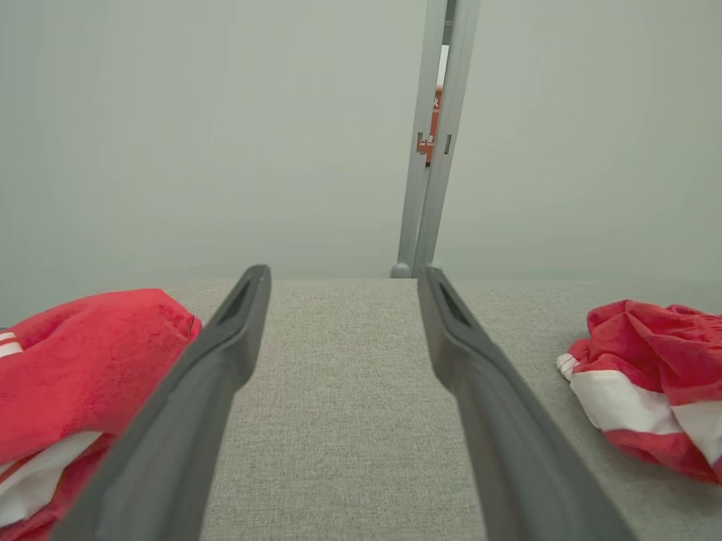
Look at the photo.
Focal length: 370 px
So how far away from us is the spot at pixel x=393, y=396 in this picture?
[A] 0.168 m
[B] 0.279 m
B
In this image, which is closer: the spot at pixel x=719, y=208 or the spot at pixel x=643, y=517?
[A] the spot at pixel x=719, y=208
[B] the spot at pixel x=643, y=517
B
Compared with the spot at pixel x=151, y=215, is the spot at pixel x=310, y=397 farther from the camera?
[A] Yes
[B] No
B
how far apart the spot at pixel x=643, y=517 and the spot at pixel x=151, y=215
[A] 1.325 m
[B] 0.742 m
[C] 0.416 m
[D] 2.364 m
B
How far back from the lens is the spot at pixel x=256, y=334?
[A] 0.043 m
[B] 0.088 m
B
Looking at this photo, what's the depth of the spot at pixel x=100, y=56?
[A] 0.835 m
[B] 1.333 m
[C] 0.523 m
C
